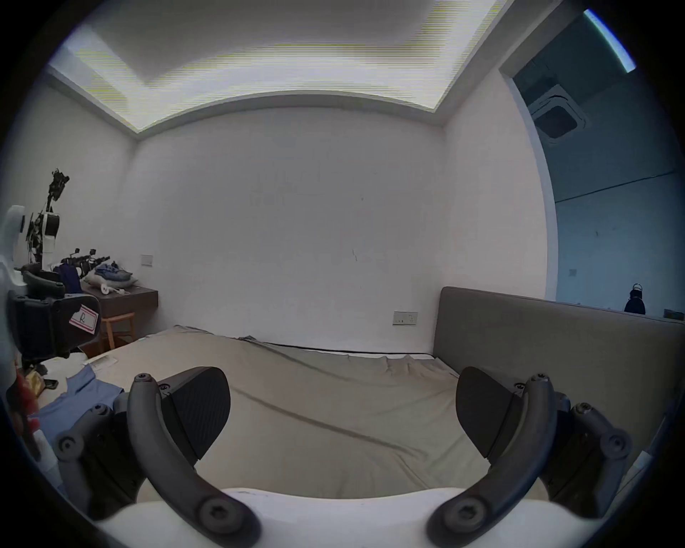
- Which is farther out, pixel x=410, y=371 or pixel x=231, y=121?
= pixel x=231, y=121
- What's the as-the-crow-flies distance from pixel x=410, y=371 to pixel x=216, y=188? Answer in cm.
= 180.6
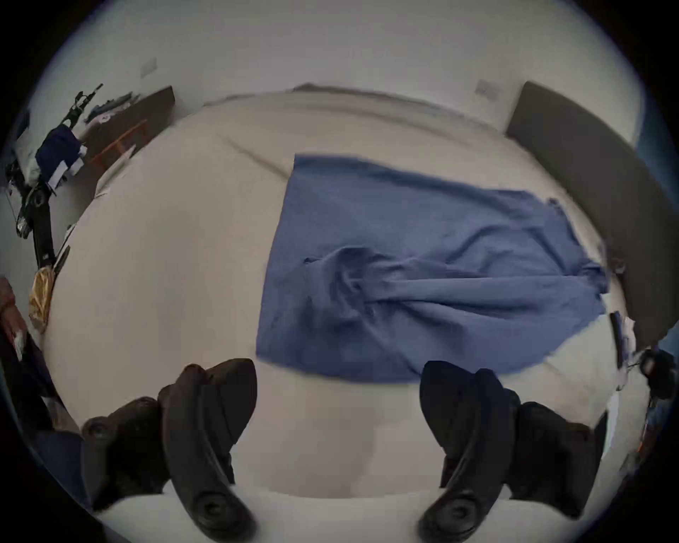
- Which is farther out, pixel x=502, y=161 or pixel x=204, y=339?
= pixel x=502, y=161
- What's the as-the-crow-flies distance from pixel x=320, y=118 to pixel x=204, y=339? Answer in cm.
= 54.2
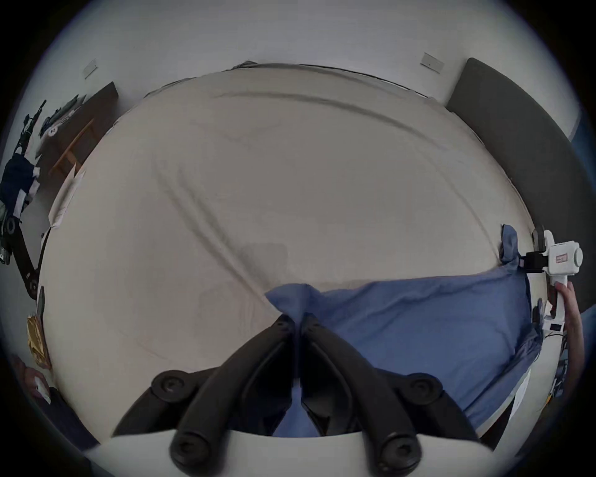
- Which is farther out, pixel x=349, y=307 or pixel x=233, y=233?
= pixel x=233, y=233
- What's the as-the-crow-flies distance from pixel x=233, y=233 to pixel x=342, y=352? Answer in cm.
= 17.5
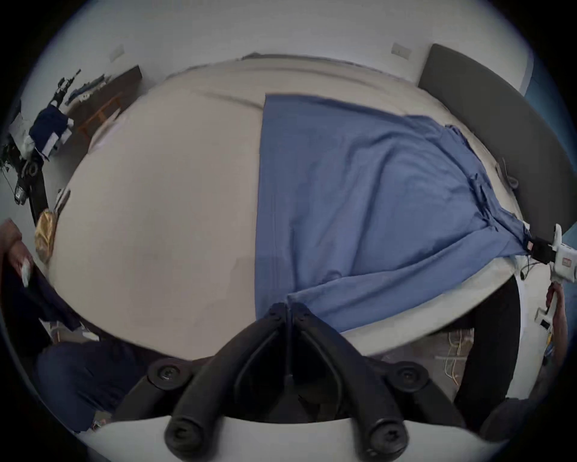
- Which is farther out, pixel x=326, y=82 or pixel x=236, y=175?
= pixel x=326, y=82
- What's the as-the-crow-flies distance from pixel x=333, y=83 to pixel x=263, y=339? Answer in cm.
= 63.0
